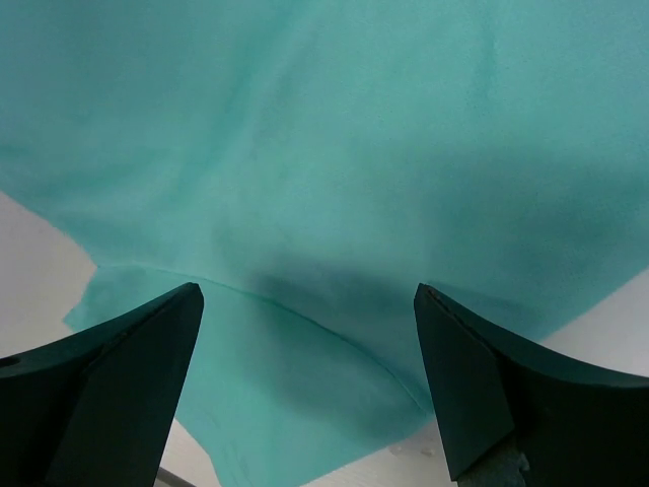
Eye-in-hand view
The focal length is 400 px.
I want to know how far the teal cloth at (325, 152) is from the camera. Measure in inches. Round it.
6 in.

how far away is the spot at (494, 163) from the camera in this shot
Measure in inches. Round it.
6 in.

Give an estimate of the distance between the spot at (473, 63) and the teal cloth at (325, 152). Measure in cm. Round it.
6 cm.

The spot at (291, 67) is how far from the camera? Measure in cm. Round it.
16 cm.

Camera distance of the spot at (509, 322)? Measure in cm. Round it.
16 cm.

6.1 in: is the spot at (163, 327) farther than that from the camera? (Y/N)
N.

